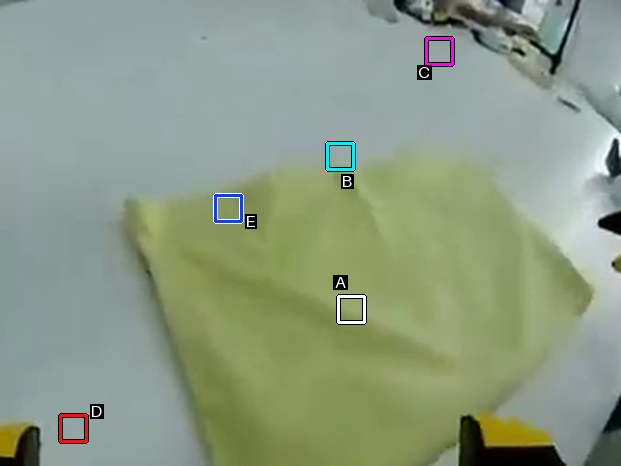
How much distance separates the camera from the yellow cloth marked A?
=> 22.8 centimetres
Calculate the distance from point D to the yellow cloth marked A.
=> 16.7 centimetres
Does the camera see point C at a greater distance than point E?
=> yep
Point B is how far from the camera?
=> 34.7 centimetres
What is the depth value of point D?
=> 13.5 centimetres
